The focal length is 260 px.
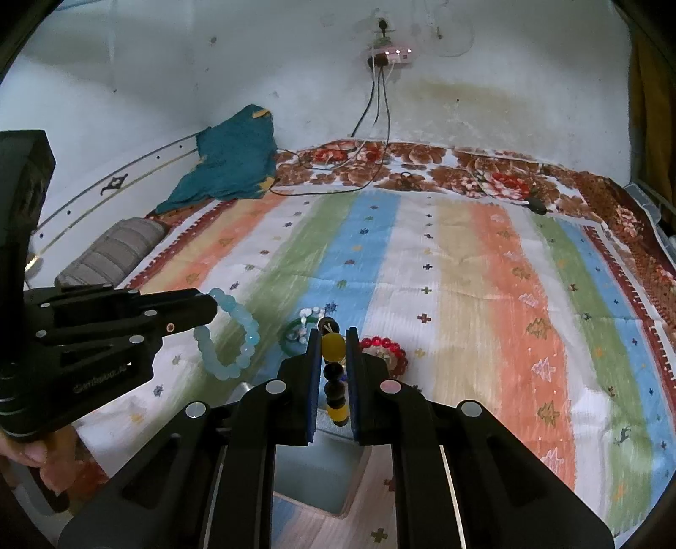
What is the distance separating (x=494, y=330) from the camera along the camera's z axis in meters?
0.319

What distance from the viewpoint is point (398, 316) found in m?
0.365

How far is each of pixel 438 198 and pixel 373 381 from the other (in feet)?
2.286

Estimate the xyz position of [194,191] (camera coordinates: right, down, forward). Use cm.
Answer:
(-52.6, -31.1, 81.6)

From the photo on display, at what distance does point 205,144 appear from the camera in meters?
1.026

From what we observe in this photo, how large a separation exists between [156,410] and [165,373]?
64 millimetres

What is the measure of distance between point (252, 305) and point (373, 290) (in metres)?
0.200

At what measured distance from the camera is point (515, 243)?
0.477m

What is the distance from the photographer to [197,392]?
283 millimetres

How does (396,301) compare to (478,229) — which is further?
(478,229)

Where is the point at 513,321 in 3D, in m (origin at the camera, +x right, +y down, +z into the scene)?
(0.266, 0.068, 0.324)

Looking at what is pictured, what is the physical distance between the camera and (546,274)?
1.285 feet

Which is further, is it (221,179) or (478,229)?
(221,179)

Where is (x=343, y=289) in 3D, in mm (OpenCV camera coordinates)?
(10, 21, 428)

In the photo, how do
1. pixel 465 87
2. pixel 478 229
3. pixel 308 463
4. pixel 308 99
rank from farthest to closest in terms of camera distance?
1. pixel 308 99
2. pixel 465 87
3. pixel 478 229
4. pixel 308 463

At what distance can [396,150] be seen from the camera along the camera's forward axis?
891 mm

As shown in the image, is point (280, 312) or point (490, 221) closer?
point (280, 312)

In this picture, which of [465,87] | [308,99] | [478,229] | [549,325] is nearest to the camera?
[549,325]

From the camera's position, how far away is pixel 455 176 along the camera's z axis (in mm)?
746

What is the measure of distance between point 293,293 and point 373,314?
14.0cm

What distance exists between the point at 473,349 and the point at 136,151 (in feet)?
4.219

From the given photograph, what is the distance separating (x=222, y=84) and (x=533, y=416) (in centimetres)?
154.0

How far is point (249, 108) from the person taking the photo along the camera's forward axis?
0.972m
